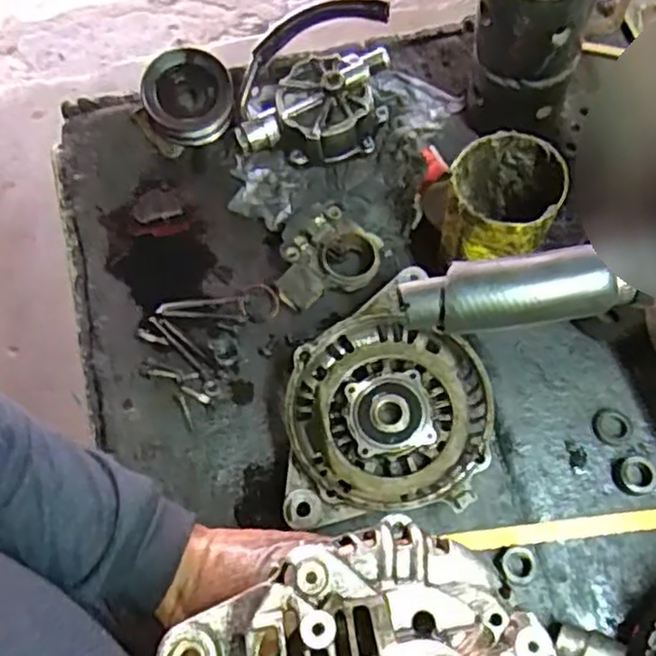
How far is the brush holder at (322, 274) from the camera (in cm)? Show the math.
Edge pixels: (357, 223), (291, 308)
Real size ≈ 8.5 cm
Size in pixels = √((357 - 291)² + (308 - 223)²) = 108 px
Focal length ≈ 700 px
Distance from the camera = focal length × real size / size in pixels = 700 × 8.5 / 108 = 55.1 cm
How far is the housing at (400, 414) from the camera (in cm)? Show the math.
Edge pixels: (406, 267), (406, 510)
Real size ≈ 17.4 cm
Size in pixels = 510 - 267 = 243 px
Distance from the camera = focal length × real size / size in pixels = 700 × 17.4 / 243 = 50.1 cm
